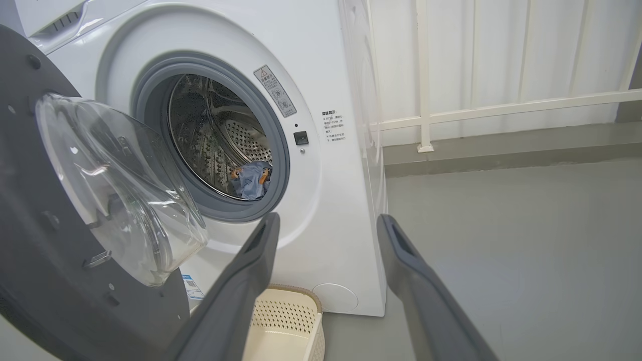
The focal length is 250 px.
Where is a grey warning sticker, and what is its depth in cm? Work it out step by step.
Position in the image: (264, 74)
Endpoints: (260, 68), (292, 114)
Size in pixels = √((292 − 260)² + (114 − 68)²) = 56 px
Physical size ≈ 8.1 cm
Distance = focal length × physical size / size in pixels = 250 × 8.1 / 56 = 36.2 cm
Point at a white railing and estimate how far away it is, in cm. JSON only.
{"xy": [429, 118], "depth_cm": 108.2}
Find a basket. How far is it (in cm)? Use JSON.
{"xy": [286, 339], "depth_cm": 57.3}
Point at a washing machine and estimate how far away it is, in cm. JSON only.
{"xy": [244, 75], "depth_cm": 37.6}
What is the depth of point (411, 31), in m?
0.923
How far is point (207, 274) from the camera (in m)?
0.617
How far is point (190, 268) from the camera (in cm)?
61.5
